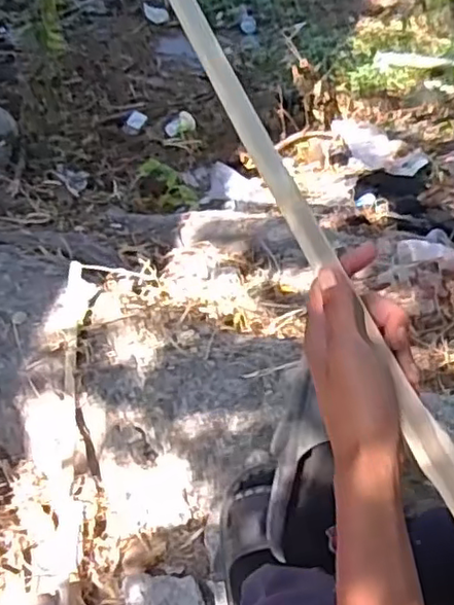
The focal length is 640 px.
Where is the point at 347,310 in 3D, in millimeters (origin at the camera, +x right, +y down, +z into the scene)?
(79, 5, 418)

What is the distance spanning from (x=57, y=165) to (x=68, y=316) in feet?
3.59

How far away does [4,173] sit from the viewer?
2.04 meters

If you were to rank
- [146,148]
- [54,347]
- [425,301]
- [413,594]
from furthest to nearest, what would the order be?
[146,148], [425,301], [54,347], [413,594]

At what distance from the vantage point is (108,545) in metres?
1.04

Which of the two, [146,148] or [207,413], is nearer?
[207,413]

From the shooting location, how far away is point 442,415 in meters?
1.06

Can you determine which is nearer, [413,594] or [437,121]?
[413,594]

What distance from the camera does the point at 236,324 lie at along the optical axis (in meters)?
1.38

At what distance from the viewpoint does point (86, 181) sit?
83.77 inches

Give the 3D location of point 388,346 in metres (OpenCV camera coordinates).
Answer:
(0.110, 0.030, 0.433)

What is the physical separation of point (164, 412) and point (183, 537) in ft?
0.69

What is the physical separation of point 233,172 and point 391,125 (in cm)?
90.0

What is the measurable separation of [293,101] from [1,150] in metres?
1.18

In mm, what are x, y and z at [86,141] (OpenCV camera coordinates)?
(-473, -540, 2346)

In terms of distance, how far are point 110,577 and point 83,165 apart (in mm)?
1527

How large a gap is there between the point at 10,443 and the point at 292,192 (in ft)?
2.77

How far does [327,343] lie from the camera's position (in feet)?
1.38

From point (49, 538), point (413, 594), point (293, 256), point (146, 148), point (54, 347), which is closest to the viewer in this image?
point (413, 594)

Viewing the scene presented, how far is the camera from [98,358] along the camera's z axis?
1153 millimetres

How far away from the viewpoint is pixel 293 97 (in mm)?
2753

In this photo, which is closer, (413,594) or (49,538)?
(413,594)

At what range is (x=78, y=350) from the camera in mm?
1165
